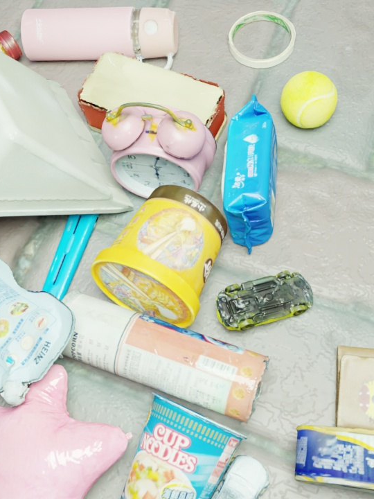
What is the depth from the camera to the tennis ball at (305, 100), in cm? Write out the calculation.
Edge pixels: (309, 70), (309, 129)
Real span across the line of sight ~ 6.9 cm
Span in the image = 129 - 70 = 59 px
Focal length ~ 640 px
Distance from the camera = focal length * real span / span in the image = 640 * 6.9 / 59 = 74.8 cm
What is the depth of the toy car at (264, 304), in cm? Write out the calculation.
Edge pixels: (217, 313), (311, 288)
Real span across the line of sight ~ 10.3 cm
Span in the image = sqrt((311 - 217)**2 + (313 - 288)**2) = 97 px
Distance from the camera = focal length * real span / span in the image = 640 * 10.3 / 97 = 68.0 cm
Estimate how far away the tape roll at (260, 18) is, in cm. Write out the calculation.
Edge pixels: (227, 39), (295, 39)
Real span across the line of sight ~ 8.9 cm
Span in the image = 295 - 227 = 68 px
Distance from the camera = focal length * real span / span in the image = 640 * 8.9 / 68 = 83.8 cm
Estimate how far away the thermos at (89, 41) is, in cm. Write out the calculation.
Edge pixels: (20, 29), (178, 38)
Real span across the line of sight ~ 20.7 cm
Span in the image = sqrt((178 - 20)**2 + (38 - 29)**2) = 158 px
Distance from the camera = focal length * real span / span in the image = 640 * 20.7 / 158 = 83.8 cm
